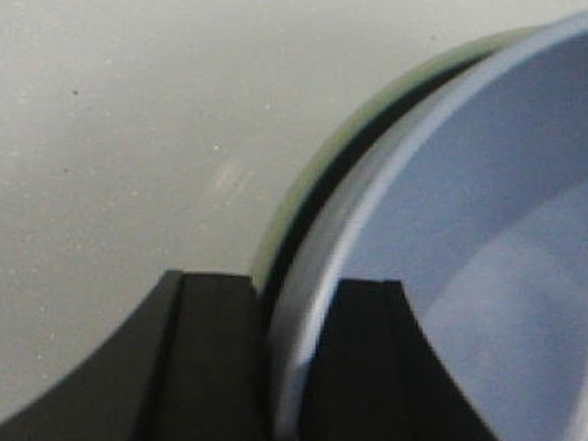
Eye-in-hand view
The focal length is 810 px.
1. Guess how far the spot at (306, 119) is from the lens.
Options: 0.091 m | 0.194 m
0.194 m
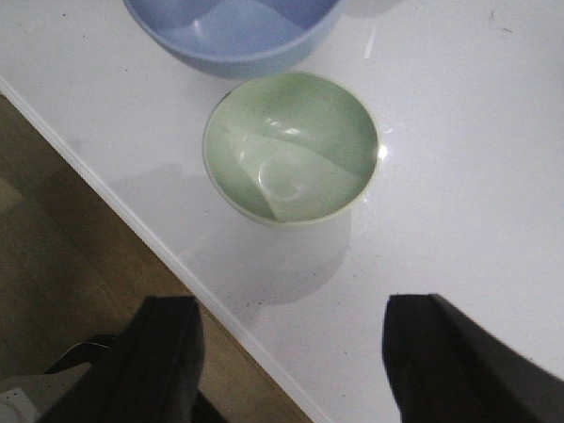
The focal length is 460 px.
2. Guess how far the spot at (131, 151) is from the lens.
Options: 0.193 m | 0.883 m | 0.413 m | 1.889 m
0.413 m
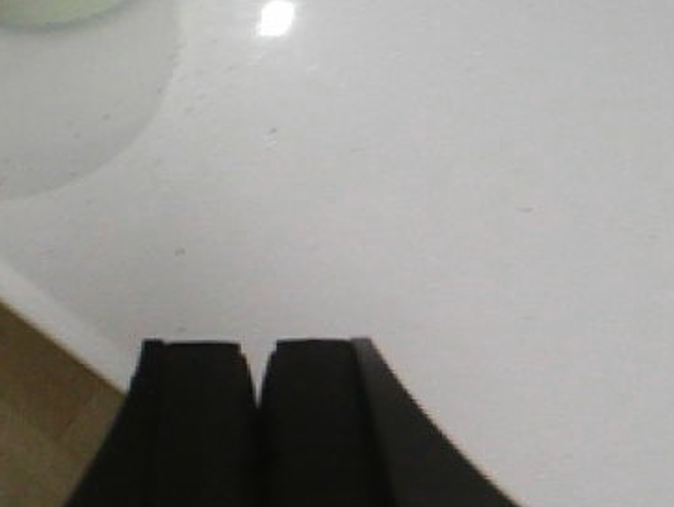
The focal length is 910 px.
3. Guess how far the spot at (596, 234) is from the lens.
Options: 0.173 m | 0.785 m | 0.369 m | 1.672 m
0.369 m
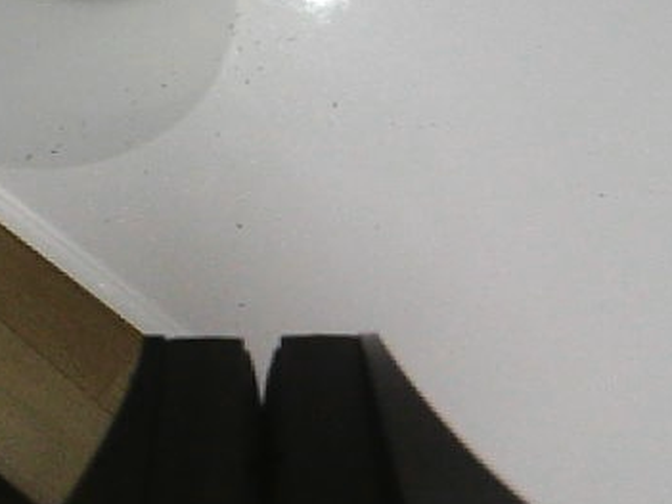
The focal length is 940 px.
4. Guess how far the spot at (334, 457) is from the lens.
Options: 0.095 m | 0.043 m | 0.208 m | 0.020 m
0.095 m
